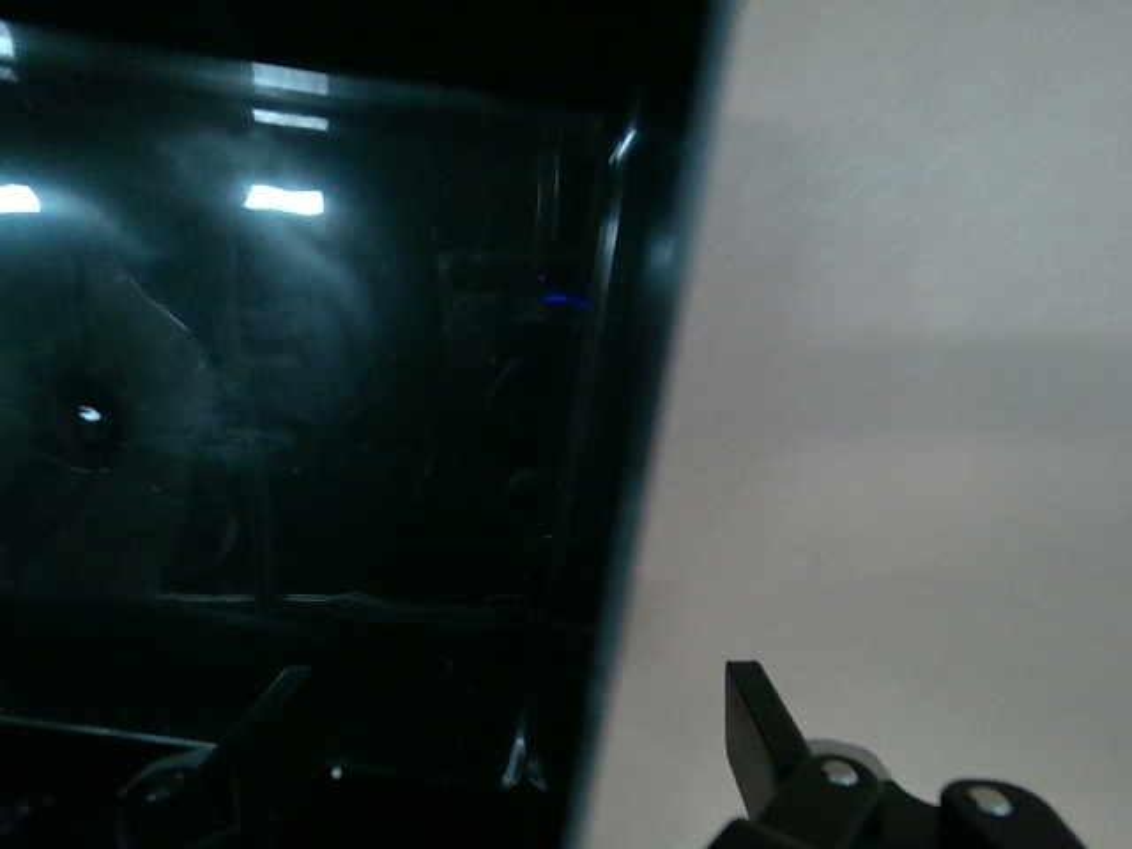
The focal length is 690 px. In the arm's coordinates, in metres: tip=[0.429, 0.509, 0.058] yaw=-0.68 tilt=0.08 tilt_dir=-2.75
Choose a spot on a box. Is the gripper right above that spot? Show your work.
Box: pixel (356, 444)
Where the gripper would land: (541, 582)
Offset right in the image ≈ -0.054 m
Offset up in the image ≈ 0.046 m
Image right, in the arm's axes = (cos(yaw), sin(yaw)) = (cos(-0.68), sin(-0.68)) = (0.778, -0.629)
Image up, in the arm's axes = (-sin(yaw), cos(yaw)) = (0.629, 0.778)
Move = offset right × image right + offset up × image up = -0.054 × (0.778, -0.629) + 0.046 × (0.629, 0.778) = (-0.013, 0.070) m
New position = tip + move = (0.429, 0.509) + (-0.013, 0.070) = (0.416, 0.579) m
Distance to move = √((-0.013)² + 0.070²) = 0.071 m
Lined up (within 0.02 m)? 0.071 ≥ 0.02, so no
